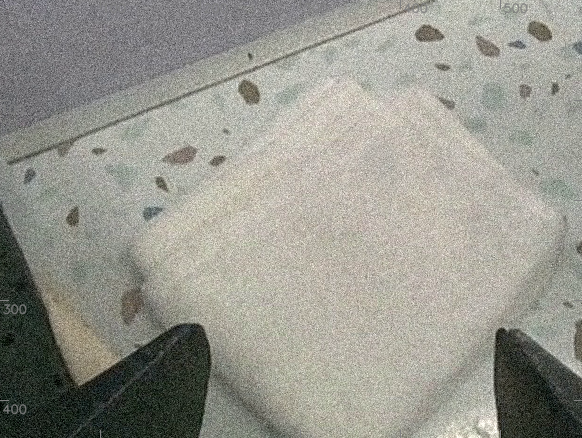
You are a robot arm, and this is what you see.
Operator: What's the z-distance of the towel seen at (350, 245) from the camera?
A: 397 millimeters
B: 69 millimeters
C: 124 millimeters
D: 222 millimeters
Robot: A
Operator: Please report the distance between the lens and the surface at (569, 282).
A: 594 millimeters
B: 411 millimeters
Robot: B
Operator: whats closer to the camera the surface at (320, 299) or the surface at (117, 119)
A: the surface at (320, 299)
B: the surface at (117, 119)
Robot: A
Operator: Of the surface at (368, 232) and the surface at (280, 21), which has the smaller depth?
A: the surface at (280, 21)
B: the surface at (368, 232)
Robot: B
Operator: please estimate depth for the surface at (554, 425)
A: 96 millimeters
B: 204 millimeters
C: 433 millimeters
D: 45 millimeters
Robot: A
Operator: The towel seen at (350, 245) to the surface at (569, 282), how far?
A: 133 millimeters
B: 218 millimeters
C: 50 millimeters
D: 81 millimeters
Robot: A
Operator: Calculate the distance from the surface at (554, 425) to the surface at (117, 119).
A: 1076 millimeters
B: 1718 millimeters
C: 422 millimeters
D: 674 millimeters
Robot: C
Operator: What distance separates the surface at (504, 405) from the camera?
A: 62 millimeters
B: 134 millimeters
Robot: B
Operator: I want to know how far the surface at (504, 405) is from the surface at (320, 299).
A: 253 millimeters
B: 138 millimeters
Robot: A
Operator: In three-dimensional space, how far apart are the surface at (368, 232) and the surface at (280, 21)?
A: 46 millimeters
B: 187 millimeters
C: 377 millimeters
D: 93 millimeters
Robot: B
